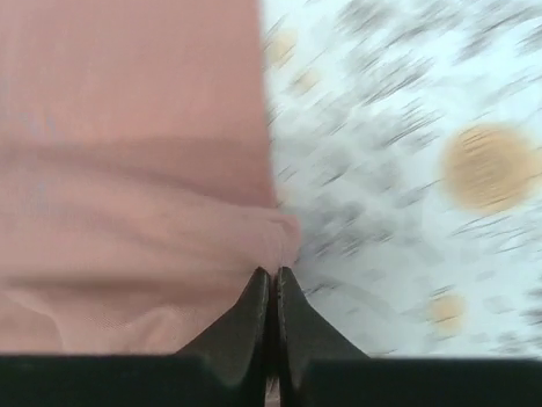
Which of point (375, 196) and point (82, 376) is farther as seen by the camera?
point (375, 196)

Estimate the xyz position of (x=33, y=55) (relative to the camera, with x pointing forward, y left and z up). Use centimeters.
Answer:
(22.2, 11.5, 7.1)

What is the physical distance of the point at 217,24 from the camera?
209mm

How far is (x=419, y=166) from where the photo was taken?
20.2 cm

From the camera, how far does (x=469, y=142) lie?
0.651ft

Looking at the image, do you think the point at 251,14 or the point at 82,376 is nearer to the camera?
the point at 82,376

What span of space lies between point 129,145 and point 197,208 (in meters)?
0.045

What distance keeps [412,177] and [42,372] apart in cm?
18.9

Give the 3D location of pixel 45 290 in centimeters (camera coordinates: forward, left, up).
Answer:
(22.6, 11.2, -4.3)

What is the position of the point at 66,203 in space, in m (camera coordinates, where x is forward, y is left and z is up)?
(0.221, 0.099, 0.000)

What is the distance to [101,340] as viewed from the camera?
8.67 inches

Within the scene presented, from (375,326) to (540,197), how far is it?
0.303ft

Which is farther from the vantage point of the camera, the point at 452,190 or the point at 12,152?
the point at 12,152

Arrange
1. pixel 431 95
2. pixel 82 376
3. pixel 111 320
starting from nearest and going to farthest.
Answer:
pixel 82 376 → pixel 431 95 → pixel 111 320

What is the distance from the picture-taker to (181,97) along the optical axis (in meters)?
0.213

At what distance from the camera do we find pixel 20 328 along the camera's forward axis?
0.758ft

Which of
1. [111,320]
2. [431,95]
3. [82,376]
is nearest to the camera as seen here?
[82,376]

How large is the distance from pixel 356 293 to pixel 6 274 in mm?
174

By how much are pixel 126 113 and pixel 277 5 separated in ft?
0.279

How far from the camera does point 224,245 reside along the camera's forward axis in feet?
0.690

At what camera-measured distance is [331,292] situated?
21.2cm

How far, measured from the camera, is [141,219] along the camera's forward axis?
0.704 ft

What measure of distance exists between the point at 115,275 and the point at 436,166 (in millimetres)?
158
